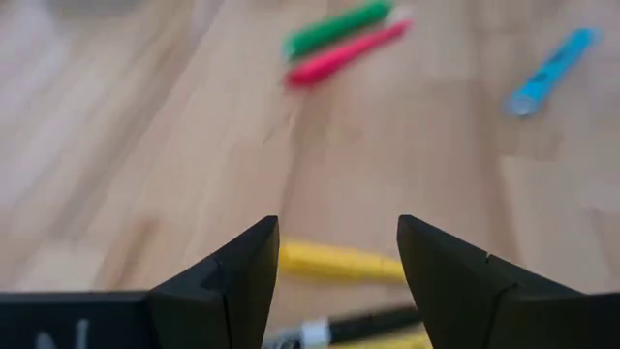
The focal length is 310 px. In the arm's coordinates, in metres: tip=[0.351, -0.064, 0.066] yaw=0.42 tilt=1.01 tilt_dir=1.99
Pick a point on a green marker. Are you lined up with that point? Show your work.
Green marker: pixel (322, 33)
Where the gripper would land if lowered vertically: (333, 295)
Offset right in the picture ≈ -0.002 m
Offset up in the picture ≈ 0.217 m
Picture right, in the arm's axes = (cos(yaw), sin(yaw)) = (cos(0.42), sin(0.42)) = (0.913, 0.408)
Picture up, in the arm's axes = (-sin(yaw), cos(yaw)) = (-0.408, 0.913)
Move = offset right × picture right + offset up × picture up = -0.002 × (0.913, 0.408) + 0.217 × (-0.408, 0.913) = (-0.090, 0.197) m
Goal = tip + move = (0.351, -0.064) + (-0.090, 0.197) = (0.261, 0.133) m
Length of the move = √((-0.090)² + 0.197²) = 0.217 m
Lined up (within 0.02 m)? 0.217 ≥ 0.02, so no
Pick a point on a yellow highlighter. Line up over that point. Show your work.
Yellow highlighter: pixel (308, 260)
Where the gripper would land if lowered vertically: (333, 295)
Offset right in the picture ≈ -0.013 m
Offset up in the picture ≈ 0.018 m
Picture right, in the arm's axes = (cos(yaw), sin(yaw)) = (cos(0.42), sin(0.42)) = (0.913, 0.408)
Picture up, in the arm's axes = (-sin(yaw), cos(yaw)) = (-0.408, 0.913)
Move = offset right × picture right + offset up × picture up = -0.013 × (0.913, 0.408) + 0.018 × (-0.408, 0.913) = (-0.019, 0.011) m
Goal = tip + move = (0.351, -0.064) + (-0.019, 0.011) = (0.332, -0.053) m
Length of the move = √((-0.019)² + 0.011²) = 0.022 m
Lined up before moving (within 0.02 m)? 0.022 ≥ 0.02, so no
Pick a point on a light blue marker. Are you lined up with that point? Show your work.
Light blue marker: pixel (526, 101)
Where the gripper would land if lowered vertically: (333, 295)
Offset right in the picture ≈ 0.143 m
Offset up in the picture ≈ 0.128 m
Picture right, in the arm's axes = (cos(yaw), sin(yaw)) = (cos(0.42), sin(0.42)) = (0.913, 0.408)
Picture up, in the arm's axes = (-sin(yaw), cos(yaw)) = (-0.408, 0.913)
Move = offset right × picture right + offset up × picture up = 0.143 × (0.913, 0.408) + 0.128 × (-0.408, 0.913) = (0.078, 0.175) m
Goal = tip + move = (0.351, -0.064) + (0.078, 0.175) = (0.429, 0.111) m
Length of the move = √(0.078² + 0.175²) = 0.192 m
Lined up (within 0.02 m)? 0.192 ≥ 0.02, so no
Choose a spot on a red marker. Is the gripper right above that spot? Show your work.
Red marker: pixel (315, 69)
Where the gripper would land if lowered vertically: (333, 295)
Offset right in the picture ≈ -0.008 m
Offset up in the picture ≈ 0.172 m
Picture right, in the arm's axes = (cos(yaw), sin(yaw)) = (cos(0.42), sin(0.42)) = (0.913, 0.408)
Picture up, in the arm's axes = (-sin(yaw), cos(yaw)) = (-0.408, 0.913)
Move = offset right × picture right + offset up × picture up = -0.008 × (0.913, 0.408) + 0.172 × (-0.408, 0.913) = (-0.077, 0.154) m
Goal = tip + move = (0.351, -0.064) + (-0.077, 0.154) = (0.274, 0.090) m
Length of the move = √((-0.077)² + 0.154²) = 0.172 m
Lined up (within 0.02 m)? 0.172 ≥ 0.02, so no
